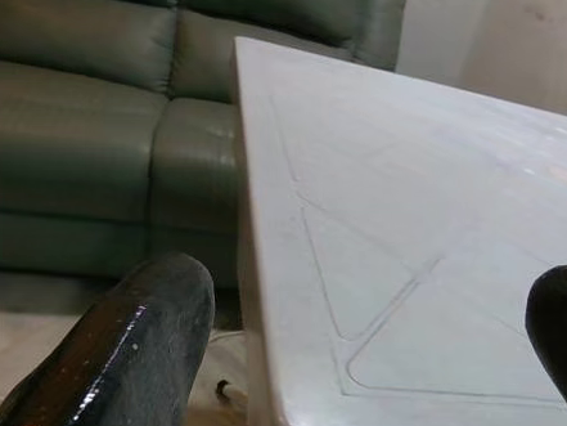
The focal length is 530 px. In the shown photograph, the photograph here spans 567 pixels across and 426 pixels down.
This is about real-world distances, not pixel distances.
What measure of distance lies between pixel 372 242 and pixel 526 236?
0.16 meters

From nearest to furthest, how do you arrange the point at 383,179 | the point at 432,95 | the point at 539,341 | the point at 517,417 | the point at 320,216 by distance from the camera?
the point at 539,341 → the point at 517,417 → the point at 320,216 → the point at 383,179 → the point at 432,95

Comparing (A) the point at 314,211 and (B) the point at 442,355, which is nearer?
(B) the point at 442,355

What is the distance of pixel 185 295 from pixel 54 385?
0.03 m

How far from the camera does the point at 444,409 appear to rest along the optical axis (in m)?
0.21

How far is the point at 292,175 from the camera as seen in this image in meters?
0.39

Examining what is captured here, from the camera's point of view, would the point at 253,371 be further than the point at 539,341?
Yes

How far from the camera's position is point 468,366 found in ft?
0.78

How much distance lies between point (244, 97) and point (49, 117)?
640 mm

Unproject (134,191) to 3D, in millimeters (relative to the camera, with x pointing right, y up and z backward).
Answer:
(-286, 40, -1041)

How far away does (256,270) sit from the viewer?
27.3 centimetres

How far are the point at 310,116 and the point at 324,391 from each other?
383 millimetres

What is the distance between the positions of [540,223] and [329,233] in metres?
0.22

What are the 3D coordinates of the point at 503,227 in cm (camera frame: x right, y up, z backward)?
(17.6, -1.1, -40.3)

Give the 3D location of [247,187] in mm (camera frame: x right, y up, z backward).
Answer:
(-24, 17, -365)

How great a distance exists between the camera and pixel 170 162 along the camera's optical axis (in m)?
1.04

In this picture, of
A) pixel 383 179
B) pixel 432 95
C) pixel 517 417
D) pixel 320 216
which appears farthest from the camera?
pixel 432 95

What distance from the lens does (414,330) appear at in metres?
0.25

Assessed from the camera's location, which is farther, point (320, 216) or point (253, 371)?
point (320, 216)

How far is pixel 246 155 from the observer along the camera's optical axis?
1.355ft

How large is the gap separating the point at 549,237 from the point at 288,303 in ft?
0.88

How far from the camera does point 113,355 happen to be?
0.07 meters

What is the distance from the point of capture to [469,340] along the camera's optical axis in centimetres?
25.5
